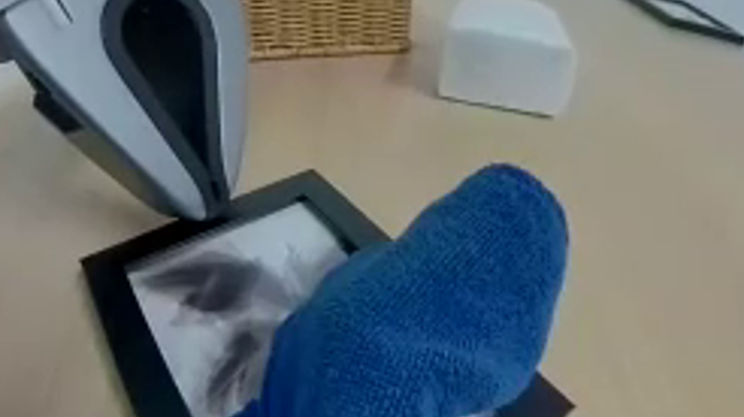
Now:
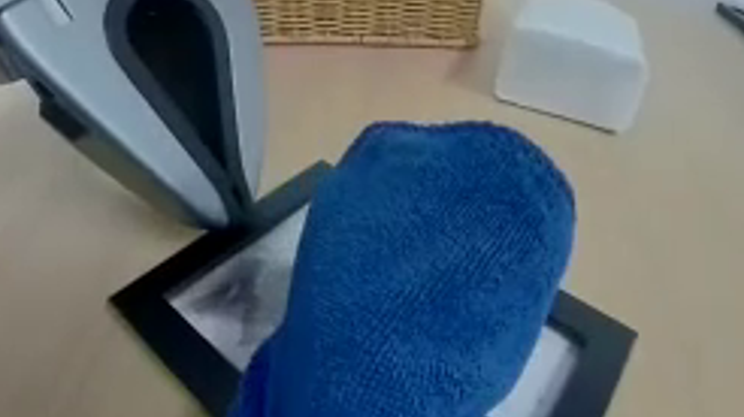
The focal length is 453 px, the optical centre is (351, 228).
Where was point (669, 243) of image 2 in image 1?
[619, 207]
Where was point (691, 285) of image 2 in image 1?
[645, 241]
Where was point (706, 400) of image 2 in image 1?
[680, 336]
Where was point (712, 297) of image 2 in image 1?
[665, 249]
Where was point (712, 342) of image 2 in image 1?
[673, 287]
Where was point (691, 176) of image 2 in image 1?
[624, 147]
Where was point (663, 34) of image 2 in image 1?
[574, 21]
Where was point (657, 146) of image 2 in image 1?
[590, 124]
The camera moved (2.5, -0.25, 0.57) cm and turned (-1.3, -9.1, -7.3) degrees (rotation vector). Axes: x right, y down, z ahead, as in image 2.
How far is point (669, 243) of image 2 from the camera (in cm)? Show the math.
In image 1: (619, 207)
Lens distortion: too large to triangulate
Estimated depth ≈ 19.4 cm
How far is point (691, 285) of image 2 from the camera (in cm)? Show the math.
In image 1: (645, 241)
Lens distortion: too large to triangulate
Estimated depth ≈ 17.4 cm
